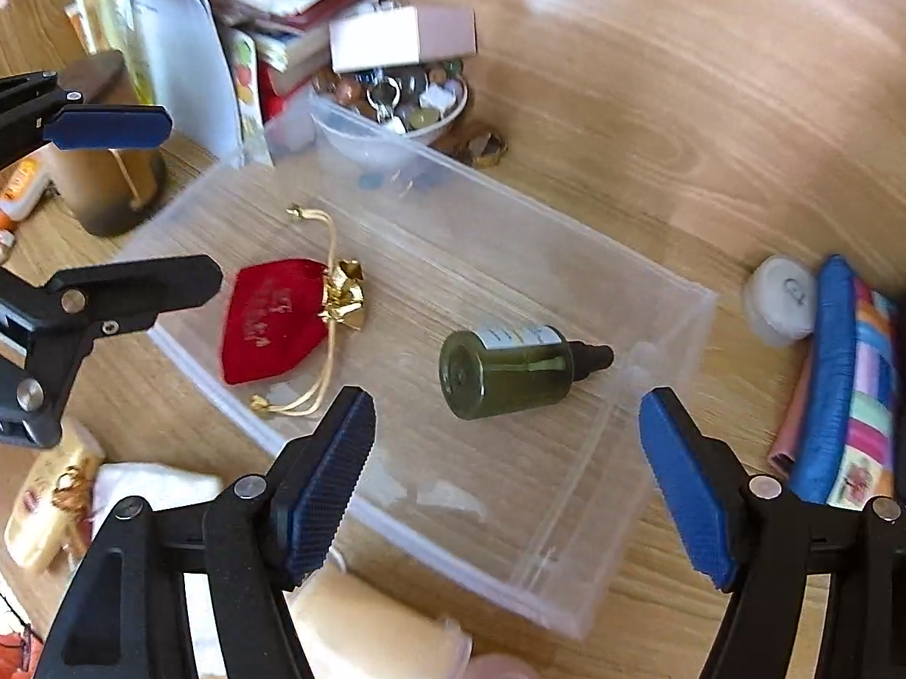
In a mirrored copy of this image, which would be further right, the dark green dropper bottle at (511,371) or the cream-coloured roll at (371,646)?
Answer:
the cream-coloured roll
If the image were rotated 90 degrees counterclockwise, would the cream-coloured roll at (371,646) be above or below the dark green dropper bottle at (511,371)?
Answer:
below
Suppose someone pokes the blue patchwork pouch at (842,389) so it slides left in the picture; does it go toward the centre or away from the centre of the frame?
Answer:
toward the centre
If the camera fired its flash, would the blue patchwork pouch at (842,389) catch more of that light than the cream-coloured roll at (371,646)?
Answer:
no
